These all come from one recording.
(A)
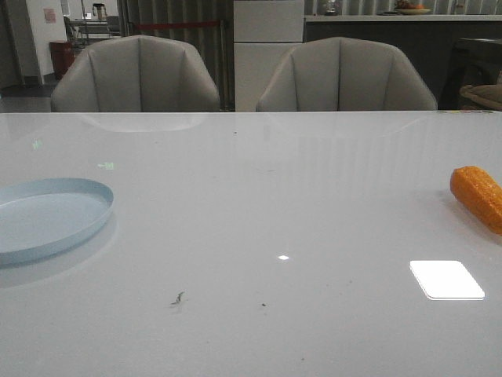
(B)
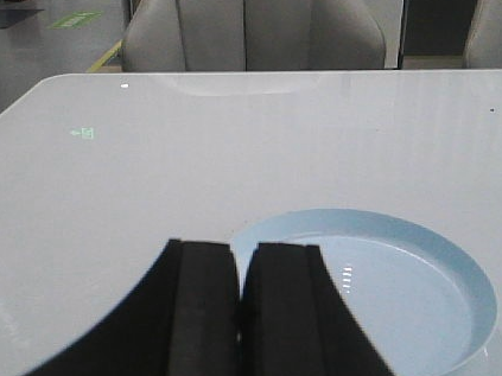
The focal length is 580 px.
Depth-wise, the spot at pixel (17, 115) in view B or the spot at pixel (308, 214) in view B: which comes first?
The spot at pixel (308, 214) in view B.

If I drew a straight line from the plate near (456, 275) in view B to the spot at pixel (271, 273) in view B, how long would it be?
~35.0cm.

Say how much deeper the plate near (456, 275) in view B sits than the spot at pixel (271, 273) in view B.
~31.6cm.

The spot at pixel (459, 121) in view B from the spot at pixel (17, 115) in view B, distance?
~55.3cm.

